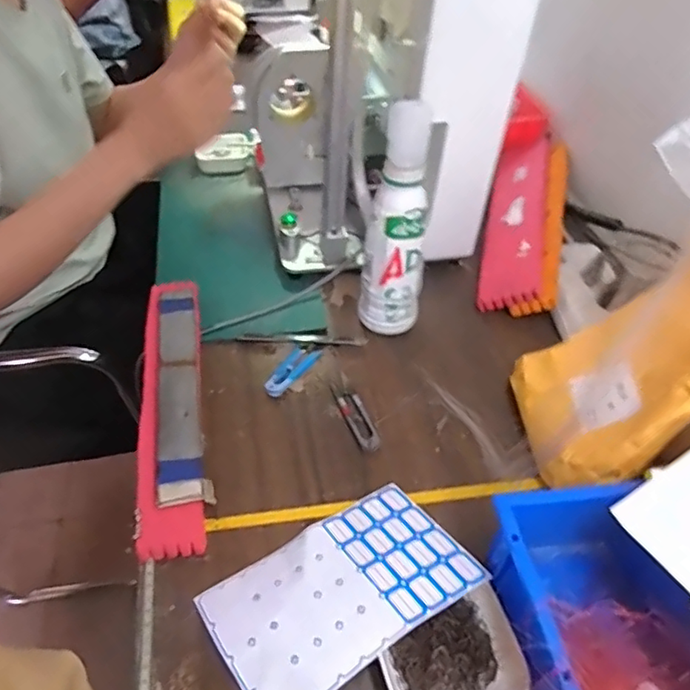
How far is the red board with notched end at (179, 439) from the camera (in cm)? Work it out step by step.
Edges: (172, 281), (172, 559)
Real span ≈ 28.0 cm
Apparent span = 559 − 281 = 278 px
Focal length ≈ 570 px
Depth = focal length × real span ÷ apparent span = 570 × 28.0 ÷ 278 = 57.4 cm
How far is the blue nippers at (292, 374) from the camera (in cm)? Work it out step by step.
Edges: (271, 397), (320, 349)
Real span ≈ 7.4 cm
Apparent span = √((320 − 271)² + (397 − 349)²) = 69 px
Depth = focal length × real span ÷ apparent span = 570 × 7.4 ÷ 69 = 61.1 cm
